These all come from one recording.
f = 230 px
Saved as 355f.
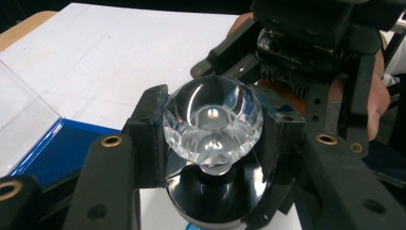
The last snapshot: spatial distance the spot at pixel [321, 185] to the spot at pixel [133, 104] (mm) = 258
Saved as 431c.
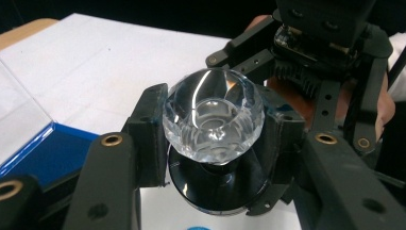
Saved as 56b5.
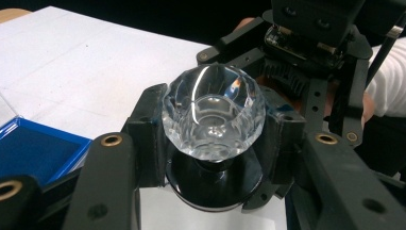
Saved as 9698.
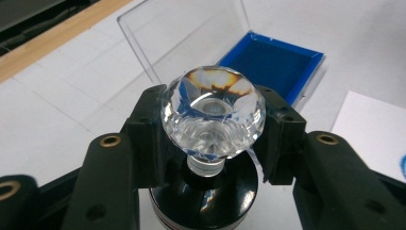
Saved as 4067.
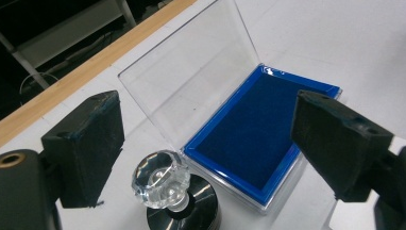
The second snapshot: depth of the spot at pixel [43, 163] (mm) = 206
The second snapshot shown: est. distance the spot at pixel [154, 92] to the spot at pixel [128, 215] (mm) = 60
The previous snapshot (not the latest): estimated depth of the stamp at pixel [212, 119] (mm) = 80
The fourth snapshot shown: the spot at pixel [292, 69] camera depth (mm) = 224
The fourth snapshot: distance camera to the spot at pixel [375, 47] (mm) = 257
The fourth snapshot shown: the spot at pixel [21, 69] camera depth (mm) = 305
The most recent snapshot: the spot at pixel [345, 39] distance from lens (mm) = 283
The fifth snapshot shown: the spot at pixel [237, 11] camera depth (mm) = 234
